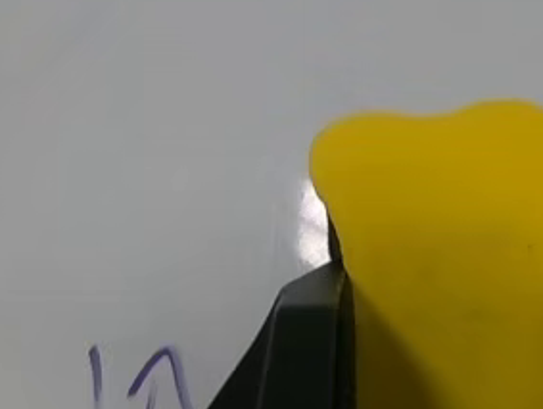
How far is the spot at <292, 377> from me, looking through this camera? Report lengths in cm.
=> I'd say 7.2 centimeters.
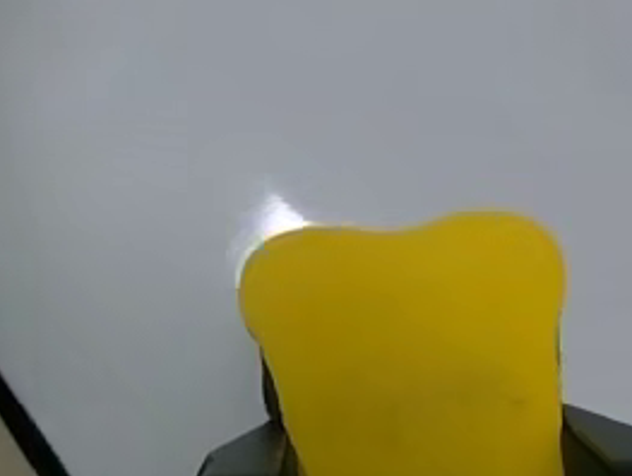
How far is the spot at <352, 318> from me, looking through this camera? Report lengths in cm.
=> I'd say 9.8 centimeters.
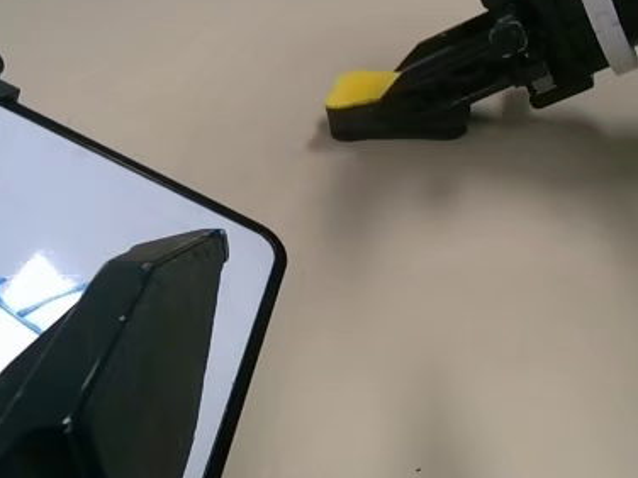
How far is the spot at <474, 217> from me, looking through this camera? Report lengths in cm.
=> I'd say 26.5 centimeters.
